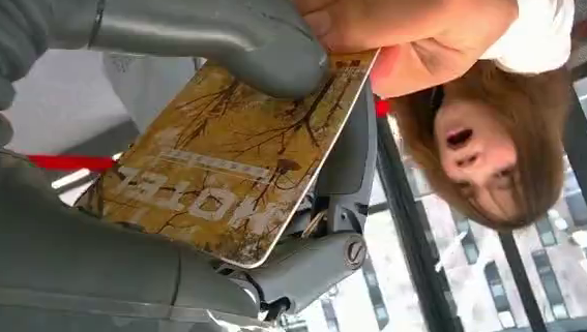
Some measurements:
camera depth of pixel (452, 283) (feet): 9.4
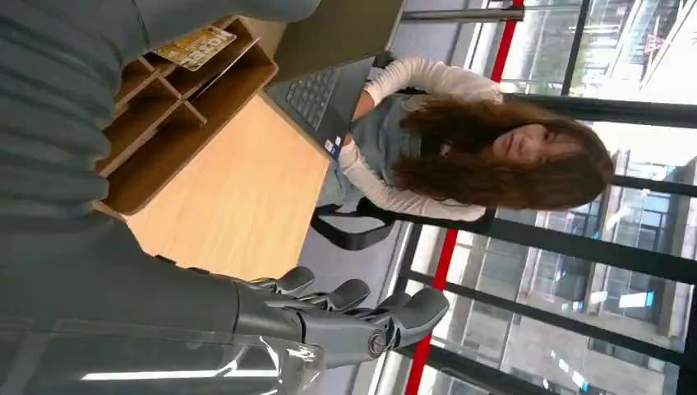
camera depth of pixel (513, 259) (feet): 9.2
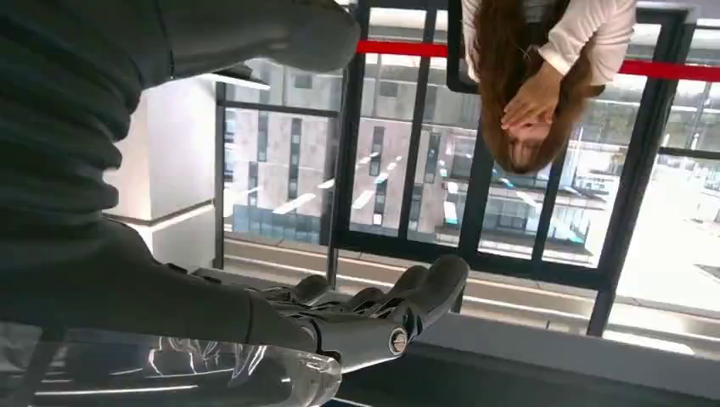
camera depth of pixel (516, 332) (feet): 9.4
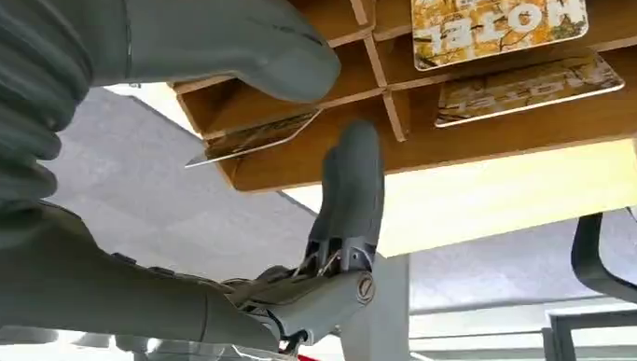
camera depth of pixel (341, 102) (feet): 0.6
